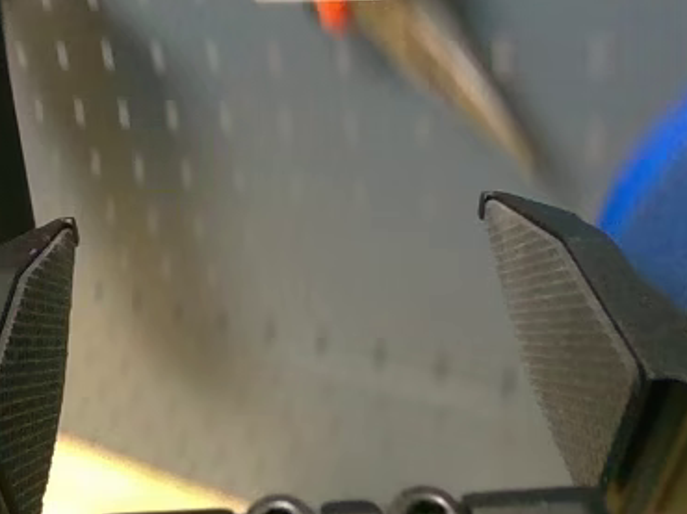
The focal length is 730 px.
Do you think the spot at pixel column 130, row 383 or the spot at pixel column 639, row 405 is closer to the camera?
The spot at pixel column 639, row 405
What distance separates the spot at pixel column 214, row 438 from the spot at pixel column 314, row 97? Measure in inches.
~8.3 inches
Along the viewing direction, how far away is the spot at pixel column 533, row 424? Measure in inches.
~11.4 inches
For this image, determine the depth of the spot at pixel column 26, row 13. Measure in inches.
~10.9 inches
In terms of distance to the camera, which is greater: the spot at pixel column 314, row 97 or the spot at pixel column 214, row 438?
The spot at pixel column 214, row 438
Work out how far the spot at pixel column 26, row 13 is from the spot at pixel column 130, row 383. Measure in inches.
~7.9 inches
